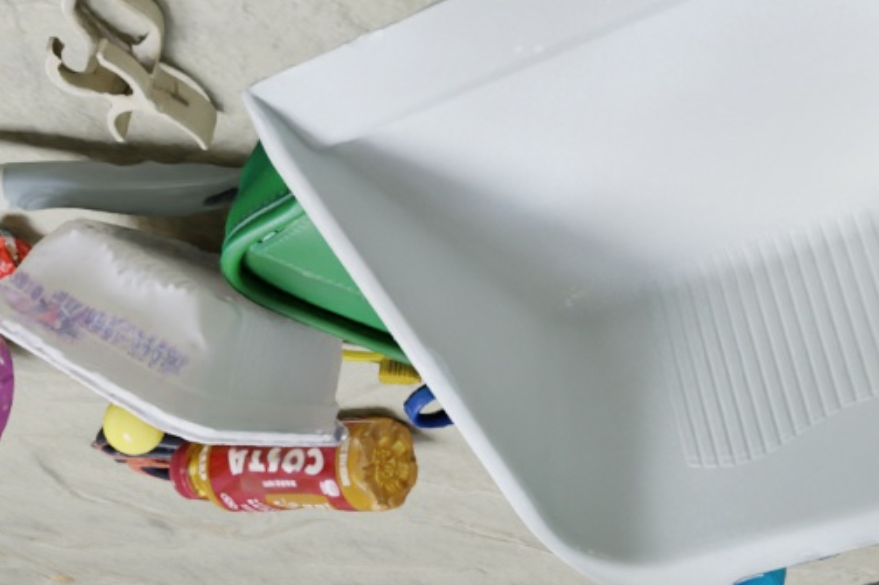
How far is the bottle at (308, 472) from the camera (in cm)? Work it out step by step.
Endpoints: (167, 467), (417, 464)
Actual size ≈ 15.8 cm
Size in the image = √((417 − 167)² + (467 − 464)²) = 250 px
Focal length ≈ 1600 px
Depth = focal length × actual size / size in the image = 1600 × 15.8 / 250 = 101.1 cm
